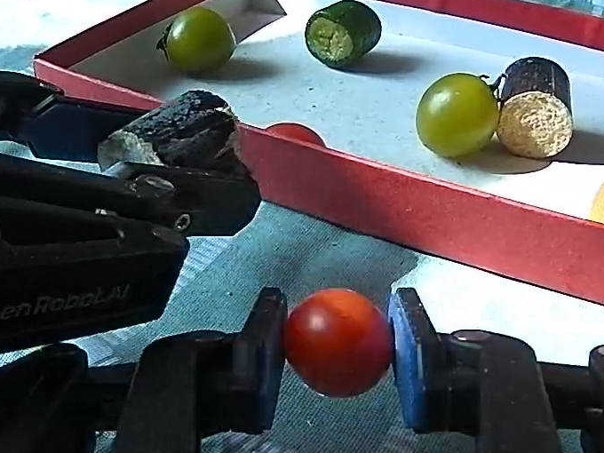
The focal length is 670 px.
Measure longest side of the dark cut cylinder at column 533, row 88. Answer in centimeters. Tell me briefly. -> 4.5 centimetres, roughly.
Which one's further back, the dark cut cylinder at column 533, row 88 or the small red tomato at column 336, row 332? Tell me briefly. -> The dark cut cylinder, by depth.
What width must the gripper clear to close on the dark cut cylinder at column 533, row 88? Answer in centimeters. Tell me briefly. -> The dark cut cylinder at column 533, row 88: about 3.0 centimetres.
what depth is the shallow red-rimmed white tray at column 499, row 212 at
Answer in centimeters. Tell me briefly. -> It's about 20.3 centimetres away.
